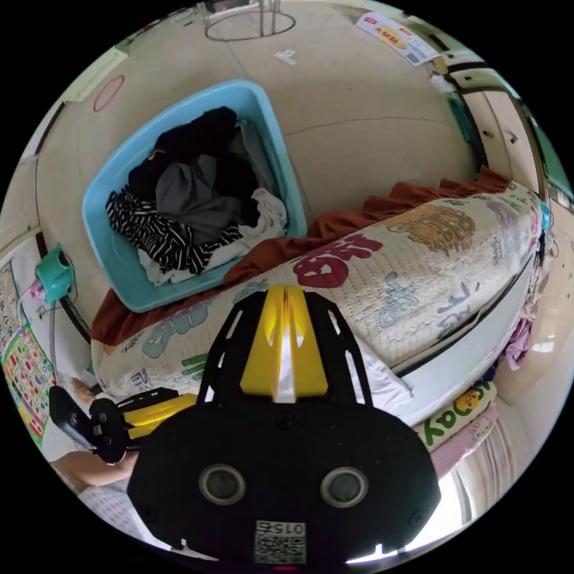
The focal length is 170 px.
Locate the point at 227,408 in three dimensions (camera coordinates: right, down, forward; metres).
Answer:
(-0.021, 0.040, 0.046)

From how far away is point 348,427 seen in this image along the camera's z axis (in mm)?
41

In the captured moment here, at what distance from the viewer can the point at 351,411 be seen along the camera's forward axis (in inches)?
1.80

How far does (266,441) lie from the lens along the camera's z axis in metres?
0.038

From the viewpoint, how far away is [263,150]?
1.108 ft

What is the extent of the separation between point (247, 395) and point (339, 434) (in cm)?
3.7

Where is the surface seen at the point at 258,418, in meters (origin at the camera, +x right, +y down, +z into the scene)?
(-0.009, 0.041, 0.044)

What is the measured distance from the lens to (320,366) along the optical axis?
6.7cm

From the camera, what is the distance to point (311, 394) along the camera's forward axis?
5.8cm

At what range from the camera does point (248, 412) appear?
0.046 meters

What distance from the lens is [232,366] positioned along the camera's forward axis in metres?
0.066

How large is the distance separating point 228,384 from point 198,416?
1.8 cm

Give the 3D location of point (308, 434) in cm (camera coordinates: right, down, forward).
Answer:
(0.6, 4.4, 4.0)

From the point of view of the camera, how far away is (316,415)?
45mm
